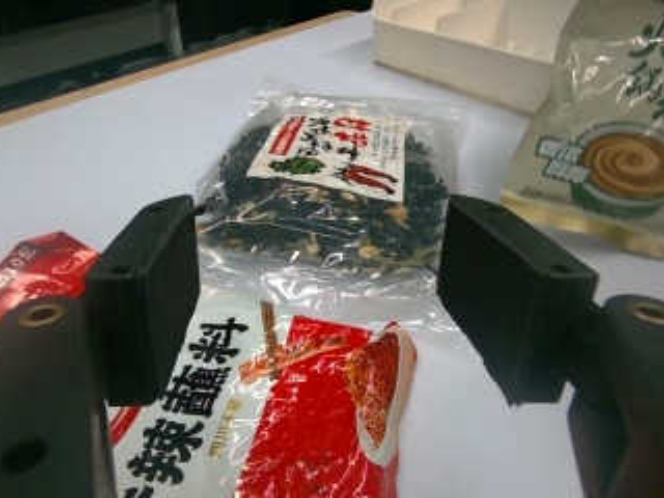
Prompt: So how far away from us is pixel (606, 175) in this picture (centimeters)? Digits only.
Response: 27.8

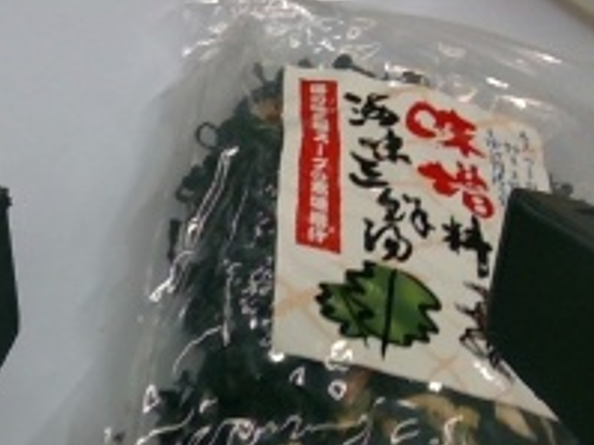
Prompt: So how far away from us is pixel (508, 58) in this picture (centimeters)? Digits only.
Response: 30.3

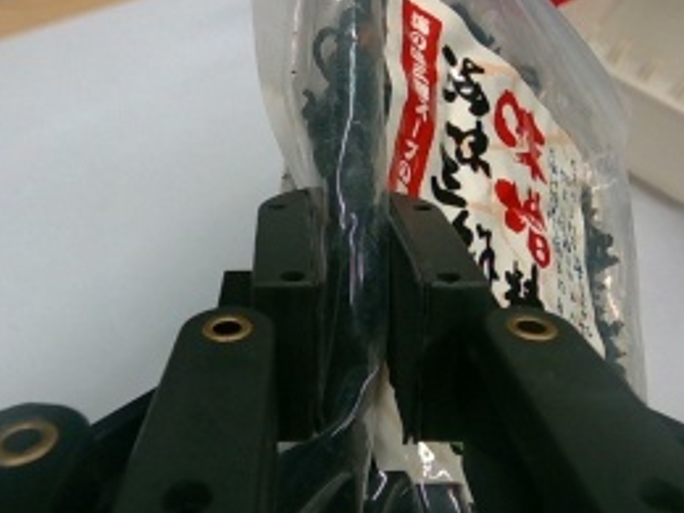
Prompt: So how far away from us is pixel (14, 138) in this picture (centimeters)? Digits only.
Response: 25.8

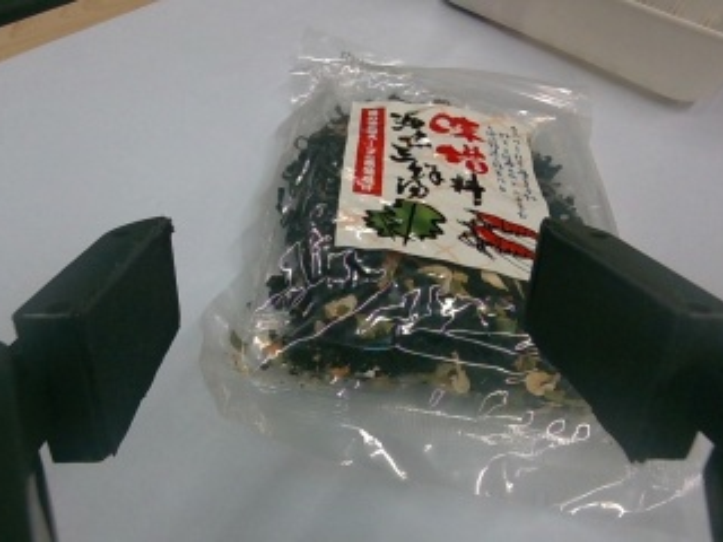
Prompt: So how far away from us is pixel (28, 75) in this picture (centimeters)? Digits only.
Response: 28.4

